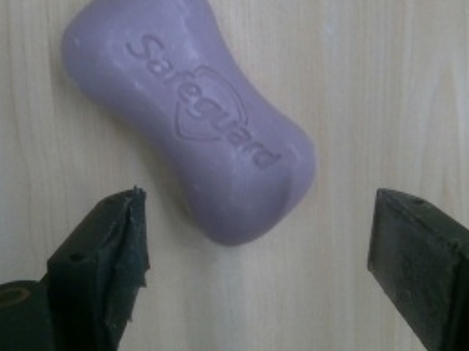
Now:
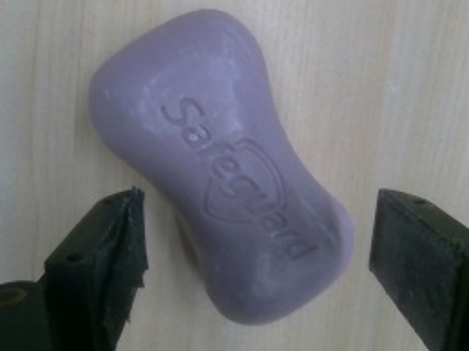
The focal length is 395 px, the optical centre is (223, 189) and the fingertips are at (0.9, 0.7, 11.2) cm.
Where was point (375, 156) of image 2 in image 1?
[324, 89]
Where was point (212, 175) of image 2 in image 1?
[178, 100]
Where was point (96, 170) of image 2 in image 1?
[78, 129]
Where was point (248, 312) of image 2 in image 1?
[231, 227]
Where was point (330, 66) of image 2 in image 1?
[270, 15]
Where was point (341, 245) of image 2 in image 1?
[302, 156]
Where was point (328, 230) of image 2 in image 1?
[289, 142]
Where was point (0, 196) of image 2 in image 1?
out of view
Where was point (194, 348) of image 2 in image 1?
[192, 289]
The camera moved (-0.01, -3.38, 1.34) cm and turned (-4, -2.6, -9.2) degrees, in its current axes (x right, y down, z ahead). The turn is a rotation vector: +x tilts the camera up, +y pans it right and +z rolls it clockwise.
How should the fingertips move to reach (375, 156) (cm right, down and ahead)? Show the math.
Same point in image 1: (324, 89)
Lens distortion: small
Without the rotation = (324, 89) rotated by (4, 2.6, 9.2) degrees = (363, 77)
Disparity in y = 77 - 156 = -79 px
Pixels from centre = 77 - 189 = -112 px
Depth = (focal length · move down - pixels from centre · move ahead) / disparity = (395 · (-3.38) - (-112) · 1.34) / (-79) = (-1335.1 - (-150.08)) / (-79) = -1185.02 / (-79) = 15.0 cm
Right of the camera = (x - centre x) · depth / focal length = (375 - 223) · 15.0 / 395 = 5.8 cm
Down from the camera = (y - centre y) · depth / focal length = (156 - 189) · 15.0 / 395 = -1.3 cm
Offset = (right, down, depth) - fingertips = (5.8, -1.3, 15.0) - (0.9, 0.7, 11.2) = (4.9, -2.0, 3.8) cm
Would the fingertips close on that exact spot? no
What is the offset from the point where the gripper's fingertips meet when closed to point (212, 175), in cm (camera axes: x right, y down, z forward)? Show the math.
Same point in image 1: (178, 100)
Lens distortion: small
Without the rotation = (178, 100) rotated by (4, 2.6, 9.2) degrees = (213, 66)
Disparity in y = 66 - 175 = -109 px
Pixels from centre = 66 - 189 = -123 px
Depth = (focal length · move down - pixels from centre · move ahead) / disparity = (395 · (-3.38) - (-123) · 1.34) / (-109) = (-1335.1 - (-164.82)) / (-109) = -1170.28 / (-109) = 10.7 cm
Right of the camera = (x - centre x) · depth / focal length = (212 - 223) · 10.7 / 395 = -0.3 cm
Down from the camera = (y - centre y) · depth / focal length = (175 - 189) · 10.7 / 395 = -0.4 cm
Offset = (right, down, depth) - fingertips = (-0.3, -0.4, 10.7) - (0.9, 0.7, 11.2) = (-1.2, -1.1, -0.5) cm
Would the fingertips close on that exact spot? maybe
